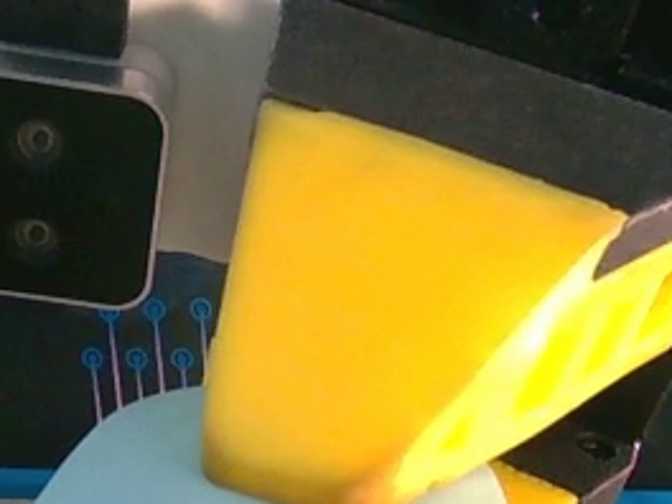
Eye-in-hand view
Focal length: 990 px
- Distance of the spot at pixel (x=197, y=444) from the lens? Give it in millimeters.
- 88 mm
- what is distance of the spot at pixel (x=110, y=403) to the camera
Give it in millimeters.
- 762 mm
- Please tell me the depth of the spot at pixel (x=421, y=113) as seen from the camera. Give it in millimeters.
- 89 mm
